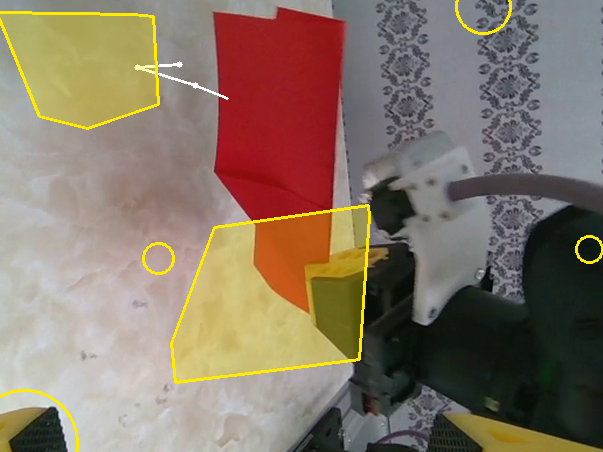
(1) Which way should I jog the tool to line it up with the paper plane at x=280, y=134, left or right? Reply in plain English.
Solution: For the paper plane at x=280, y=134, it's right.
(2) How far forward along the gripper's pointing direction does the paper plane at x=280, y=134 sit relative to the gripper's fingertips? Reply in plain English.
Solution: Around 21.1 cm to go.
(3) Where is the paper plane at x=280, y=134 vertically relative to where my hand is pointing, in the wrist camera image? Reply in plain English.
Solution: I'd say 2.2 cm up.
